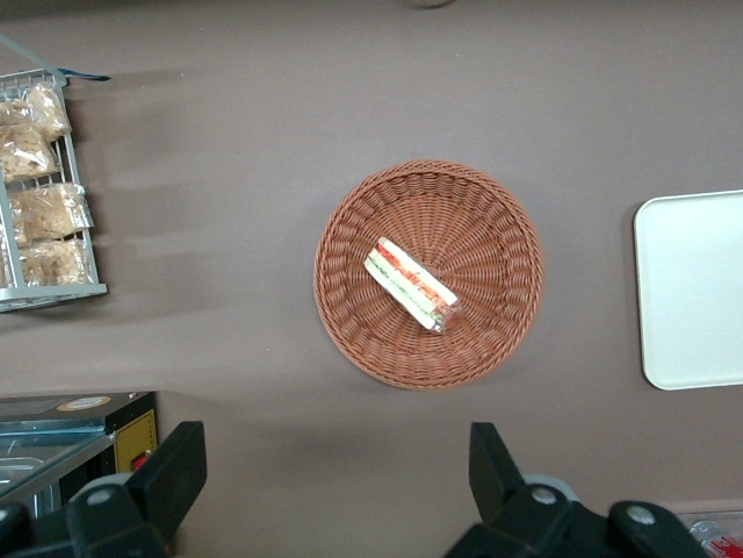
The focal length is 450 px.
Locate a sandwich and estimate the distance from the camera (cm).
Answer: column 409, row 285, 56.1 cm
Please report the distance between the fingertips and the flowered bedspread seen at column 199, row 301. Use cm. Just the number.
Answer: can't see any flowered bedspread
